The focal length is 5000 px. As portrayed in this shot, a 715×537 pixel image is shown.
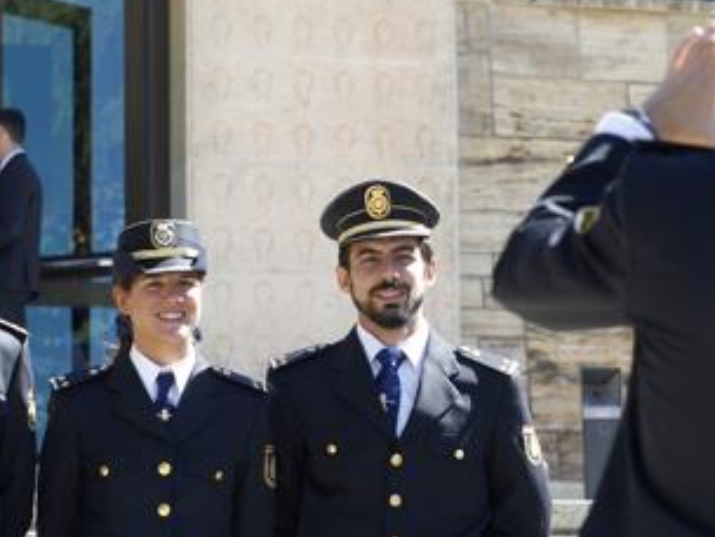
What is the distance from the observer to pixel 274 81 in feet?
79.0

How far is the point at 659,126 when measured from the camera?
21.8 ft

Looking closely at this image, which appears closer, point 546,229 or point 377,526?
point 546,229

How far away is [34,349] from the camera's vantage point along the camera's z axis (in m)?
24.0

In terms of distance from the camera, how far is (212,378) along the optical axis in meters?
12.3

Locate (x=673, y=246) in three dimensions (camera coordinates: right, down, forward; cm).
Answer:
(41, -3, 642)

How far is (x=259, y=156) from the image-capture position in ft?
78.7

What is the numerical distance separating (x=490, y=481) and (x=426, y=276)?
0.59 metres

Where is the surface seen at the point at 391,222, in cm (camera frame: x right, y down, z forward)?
(9, -11, 1252)

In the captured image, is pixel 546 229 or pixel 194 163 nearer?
pixel 546 229

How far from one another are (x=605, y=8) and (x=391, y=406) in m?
13.3

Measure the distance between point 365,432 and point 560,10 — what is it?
13294 mm

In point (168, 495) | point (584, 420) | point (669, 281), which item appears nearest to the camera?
point (669, 281)

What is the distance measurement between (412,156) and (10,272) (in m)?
2.85

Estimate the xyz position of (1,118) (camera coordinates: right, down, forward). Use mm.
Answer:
(-1596, -669, 22382)

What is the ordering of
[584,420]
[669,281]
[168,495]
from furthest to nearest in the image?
[584,420], [168,495], [669,281]

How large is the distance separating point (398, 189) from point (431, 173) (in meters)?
11.7

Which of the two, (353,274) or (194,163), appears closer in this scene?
(353,274)

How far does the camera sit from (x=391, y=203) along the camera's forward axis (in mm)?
12549

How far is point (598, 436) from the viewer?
21402 millimetres

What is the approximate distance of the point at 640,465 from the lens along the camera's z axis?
6627 millimetres

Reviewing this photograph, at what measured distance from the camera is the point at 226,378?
40.4 feet

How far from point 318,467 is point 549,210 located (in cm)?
558
